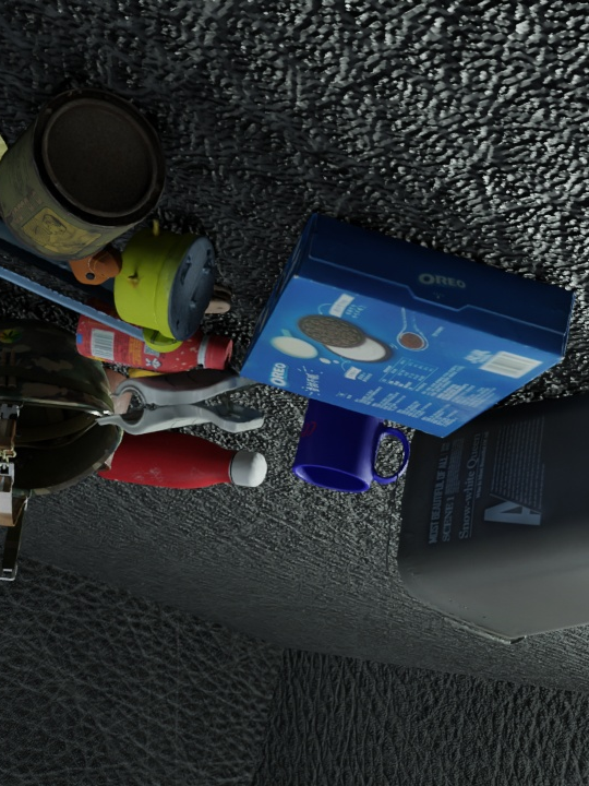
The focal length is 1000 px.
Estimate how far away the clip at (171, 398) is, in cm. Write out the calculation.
Opposite edges: (97, 422), (264, 418)
Real size across the line of sight ≈ 15.8 cm
Size in the image = √((264 - 97)² + (422 - 418)²) = 167 px
Depth = focal length × real size / size in the image = 1000 × 15.8 / 167 = 94.6 cm
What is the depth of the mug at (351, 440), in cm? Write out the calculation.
Opposite edges: (299, 435), (407, 465)
Real size across the line of sight ≈ 11.3 cm
Size in the image = √((407 - 299)² + (465 - 435)²) = 112 px
Depth = focal length × real size / size in the image = 1000 × 11.3 / 112 = 100.9 cm
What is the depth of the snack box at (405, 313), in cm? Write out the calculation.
Opposite edges: (280, 277), (560, 362)
Real size across the line of sight ≈ 23.2 cm
Size in the image = √((560 - 280)² + (362 - 277)²) = 293 px
Depth = focal length × real size / size in the image = 1000 × 23.2 / 293 = 79.2 cm
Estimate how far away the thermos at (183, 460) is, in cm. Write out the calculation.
Opposite edges: (113, 454), (267, 469)
Real size across the line of sight ≈ 19.9 cm
Size in the image = √((267 - 113)² + (469 - 454)²) = 155 px
Depth = focal length × real size / size in the image = 1000 × 19.9 / 155 = 128.4 cm
